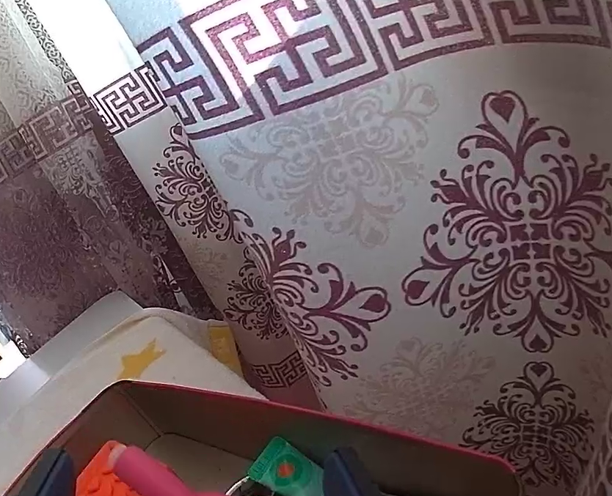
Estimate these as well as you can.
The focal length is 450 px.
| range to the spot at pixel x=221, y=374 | 31.6 cm |
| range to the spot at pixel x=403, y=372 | 23.2 cm |
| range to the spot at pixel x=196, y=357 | 34.4 cm |
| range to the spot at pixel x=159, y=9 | 15.0 cm |
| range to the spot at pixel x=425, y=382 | 23.9 cm |
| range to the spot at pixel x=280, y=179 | 18.4 cm |
